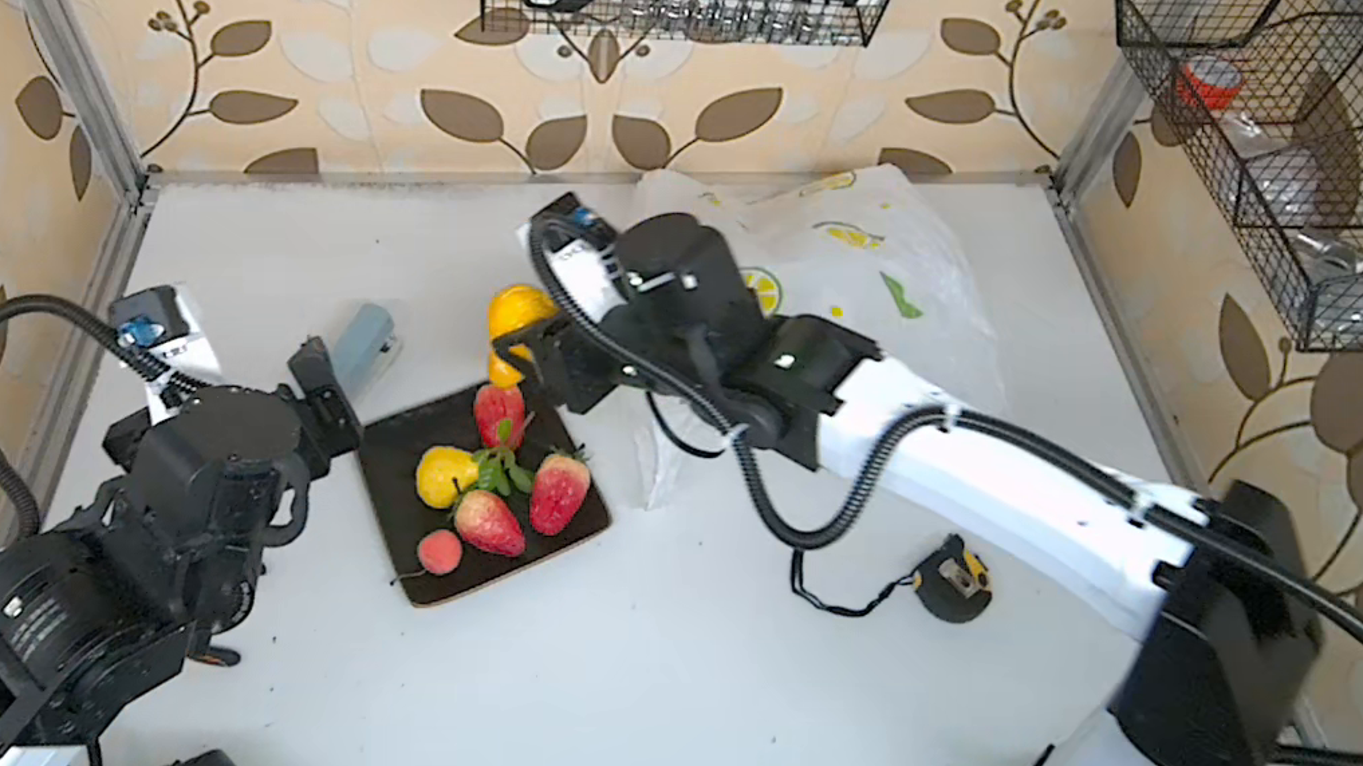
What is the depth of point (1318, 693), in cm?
88.0
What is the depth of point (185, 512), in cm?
43.7
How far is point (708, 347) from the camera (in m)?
0.593
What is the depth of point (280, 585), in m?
0.901
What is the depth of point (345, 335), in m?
1.006
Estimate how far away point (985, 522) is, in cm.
50.8
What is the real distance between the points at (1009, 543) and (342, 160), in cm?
92.5
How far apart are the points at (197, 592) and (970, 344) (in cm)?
75.5
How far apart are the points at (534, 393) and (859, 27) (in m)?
0.483
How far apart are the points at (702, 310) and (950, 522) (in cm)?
17.6
